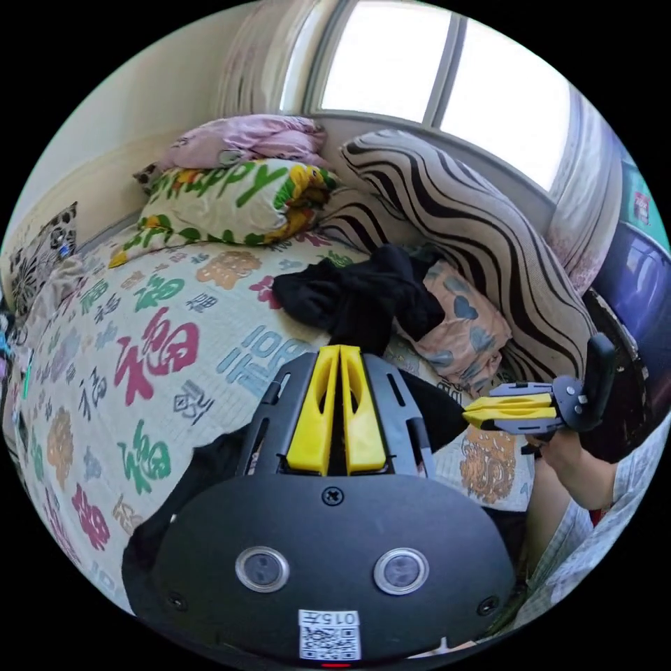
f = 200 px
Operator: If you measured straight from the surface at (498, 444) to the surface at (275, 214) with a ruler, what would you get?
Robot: Just about 954 millimeters.
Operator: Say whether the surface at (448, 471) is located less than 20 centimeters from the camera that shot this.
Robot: No
